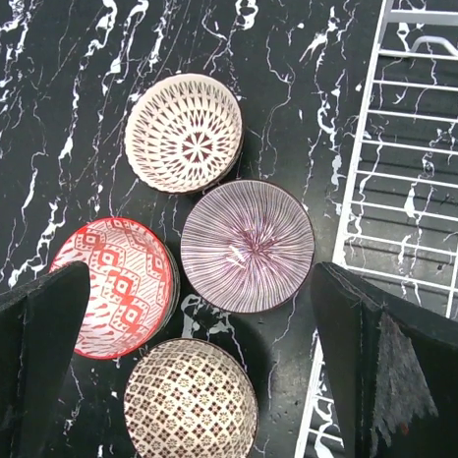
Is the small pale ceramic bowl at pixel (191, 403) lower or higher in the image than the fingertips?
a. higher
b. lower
b
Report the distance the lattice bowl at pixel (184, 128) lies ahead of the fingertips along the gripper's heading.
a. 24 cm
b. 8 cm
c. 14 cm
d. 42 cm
a
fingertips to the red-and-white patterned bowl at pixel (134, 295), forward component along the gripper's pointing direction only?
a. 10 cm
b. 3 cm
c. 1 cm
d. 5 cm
a
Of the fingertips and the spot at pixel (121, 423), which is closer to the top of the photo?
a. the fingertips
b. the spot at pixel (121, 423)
a
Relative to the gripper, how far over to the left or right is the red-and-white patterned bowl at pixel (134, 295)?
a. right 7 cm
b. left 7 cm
b
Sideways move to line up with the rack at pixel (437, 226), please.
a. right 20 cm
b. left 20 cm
a
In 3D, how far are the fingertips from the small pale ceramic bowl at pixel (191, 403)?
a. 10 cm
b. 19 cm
b
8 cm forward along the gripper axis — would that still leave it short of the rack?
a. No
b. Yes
b
